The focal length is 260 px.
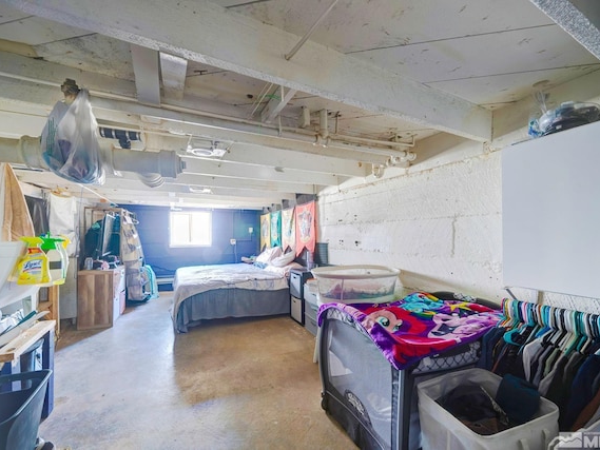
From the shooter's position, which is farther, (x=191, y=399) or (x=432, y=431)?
(x=191, y=399)

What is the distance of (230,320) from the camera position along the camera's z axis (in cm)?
387

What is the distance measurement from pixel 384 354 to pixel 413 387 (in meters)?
0.22

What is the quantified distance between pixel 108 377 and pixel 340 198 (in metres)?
3.27

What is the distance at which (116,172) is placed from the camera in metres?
1.72

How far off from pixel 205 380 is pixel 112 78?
243cm

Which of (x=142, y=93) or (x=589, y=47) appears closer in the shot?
(x=589, y=47)

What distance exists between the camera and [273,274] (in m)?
4.23

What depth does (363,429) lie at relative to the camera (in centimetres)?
160

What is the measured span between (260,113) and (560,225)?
1.73 m

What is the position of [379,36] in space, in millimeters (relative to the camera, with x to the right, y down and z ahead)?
(335, -814, 1128)

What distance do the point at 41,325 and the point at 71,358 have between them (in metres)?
1.35

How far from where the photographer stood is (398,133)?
7.49 ft

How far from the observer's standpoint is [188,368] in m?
2.51

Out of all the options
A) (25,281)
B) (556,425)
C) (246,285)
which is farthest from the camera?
(246,285)

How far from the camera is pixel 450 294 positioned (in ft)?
6.94

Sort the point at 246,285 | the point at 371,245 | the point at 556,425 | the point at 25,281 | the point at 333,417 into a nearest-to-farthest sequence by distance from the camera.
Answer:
1. the point at 556,425
2. the point at 25,281
3. the point at 333,417
4. the point at 371,245
5. the point at 246,285

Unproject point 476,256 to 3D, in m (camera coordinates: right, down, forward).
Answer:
(1.31, 0.24, 2.01)

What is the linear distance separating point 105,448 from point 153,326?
235 centimetres

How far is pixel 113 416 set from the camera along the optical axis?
180cm

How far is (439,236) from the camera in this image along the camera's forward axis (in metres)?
2.27

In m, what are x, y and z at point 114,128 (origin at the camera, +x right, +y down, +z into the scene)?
(-1.24, -0.64, 1.63)

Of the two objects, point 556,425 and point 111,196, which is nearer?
point 556,425
